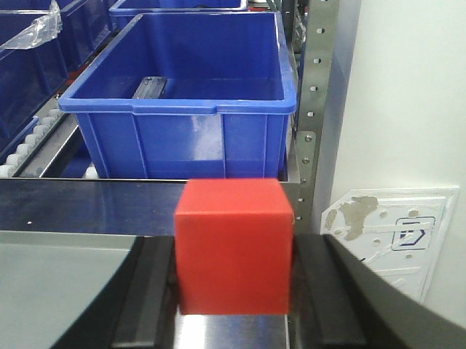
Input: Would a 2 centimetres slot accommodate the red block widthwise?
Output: No.
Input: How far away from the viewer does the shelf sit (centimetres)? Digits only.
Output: 54.0
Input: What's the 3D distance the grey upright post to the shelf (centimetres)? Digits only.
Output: 42.5
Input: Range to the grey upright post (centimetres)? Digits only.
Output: 65.8
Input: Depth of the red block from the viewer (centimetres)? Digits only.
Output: 10.5
